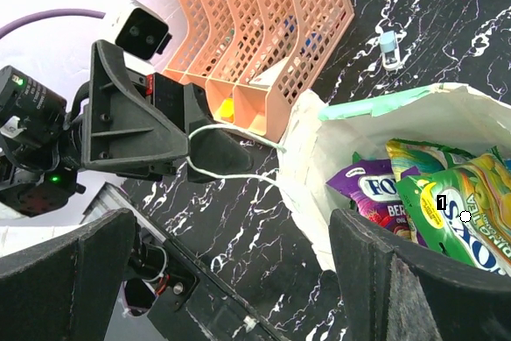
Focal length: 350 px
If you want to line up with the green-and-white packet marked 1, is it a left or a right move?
Right
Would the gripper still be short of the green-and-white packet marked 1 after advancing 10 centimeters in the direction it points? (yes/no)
No
